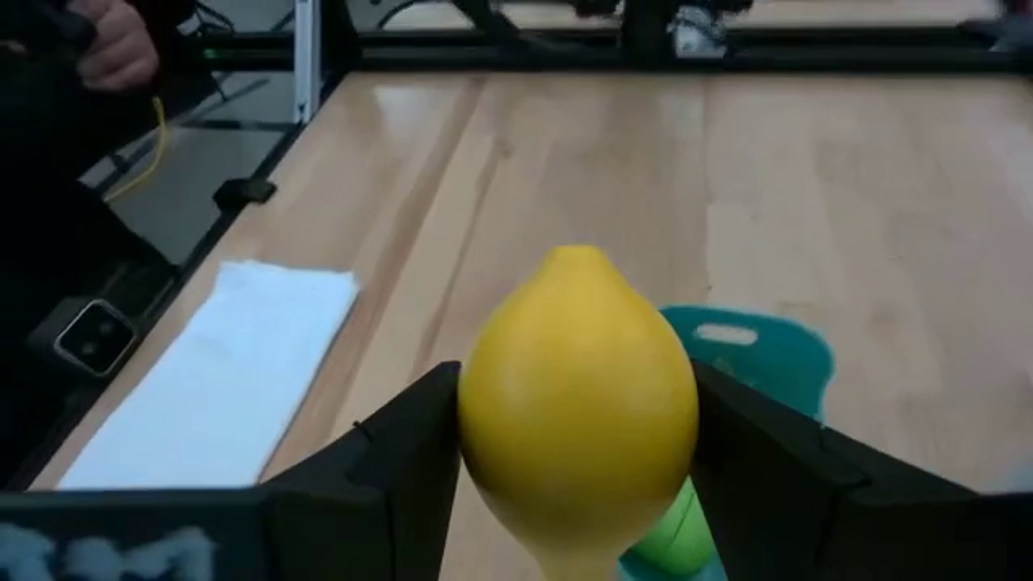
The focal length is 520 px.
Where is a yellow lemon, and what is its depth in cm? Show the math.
Pixel: (578, 412)
Endpoints: (486, 326), (667, 507)
Span in the image = sqrt((667 - 486)**2 + (507 - 326)**2) = 256 px
Actual span ~ 4.1 cm
Depth = focal length * actual span / span in the image = 520 * 4.1 / 256 = 8.3 cm
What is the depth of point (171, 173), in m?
2.12
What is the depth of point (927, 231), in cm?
39.1
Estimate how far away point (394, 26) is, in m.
0.68
